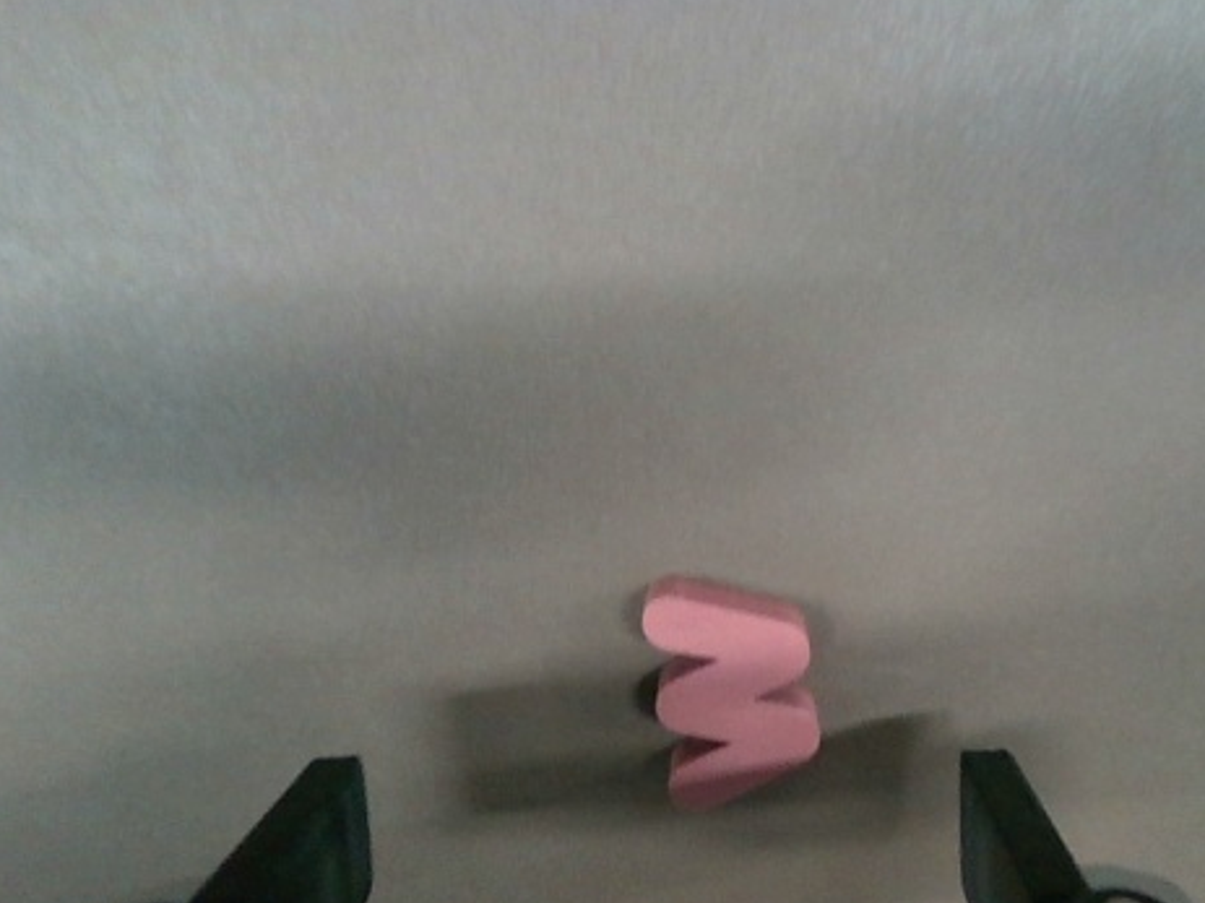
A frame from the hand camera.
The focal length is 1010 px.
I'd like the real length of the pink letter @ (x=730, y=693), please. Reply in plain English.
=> close to 3.3cm
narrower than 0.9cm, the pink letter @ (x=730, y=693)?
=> no
